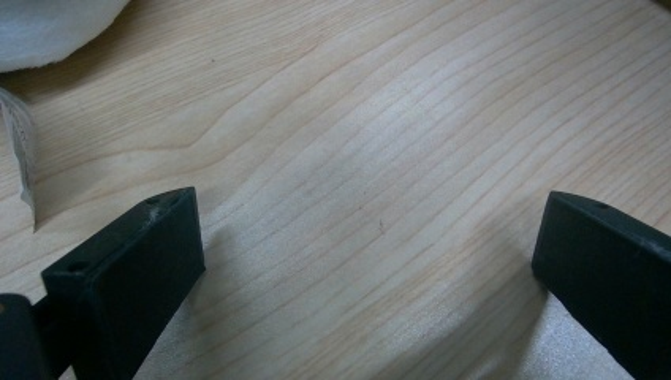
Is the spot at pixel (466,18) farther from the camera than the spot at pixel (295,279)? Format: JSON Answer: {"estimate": true}
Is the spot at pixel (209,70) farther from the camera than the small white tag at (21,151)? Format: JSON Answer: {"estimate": true}
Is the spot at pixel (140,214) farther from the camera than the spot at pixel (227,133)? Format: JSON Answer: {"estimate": false}
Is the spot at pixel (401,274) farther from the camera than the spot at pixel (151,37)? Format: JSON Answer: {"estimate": false}
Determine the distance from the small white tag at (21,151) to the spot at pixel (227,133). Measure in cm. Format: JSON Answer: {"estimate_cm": 5.4}
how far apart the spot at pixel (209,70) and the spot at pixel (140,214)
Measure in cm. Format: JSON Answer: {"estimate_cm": 7.4}
